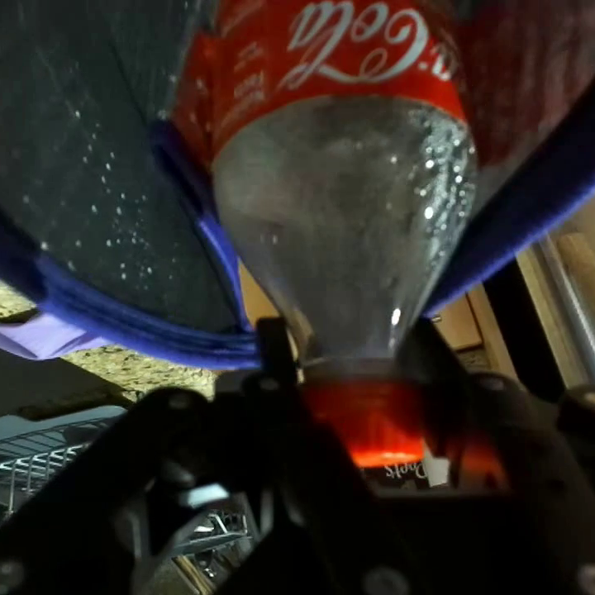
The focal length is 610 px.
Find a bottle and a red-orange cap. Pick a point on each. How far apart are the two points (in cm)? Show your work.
Bottle: at (345, 162), depth ≈ 13.1 cm
Red-orange cap: at (371, 407), depth ≈ 13.0 cm
Gap across the image ≈ 5.3 cm
Depth gap = 13.1 - 13.0 = 0.1 cm
Total distance = √(gap across the image² + depth gap²) = √(5.3² + 0.1²) = 5.3 cm
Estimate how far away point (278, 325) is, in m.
0.156
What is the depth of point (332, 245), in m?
0.134
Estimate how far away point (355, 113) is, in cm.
12.9
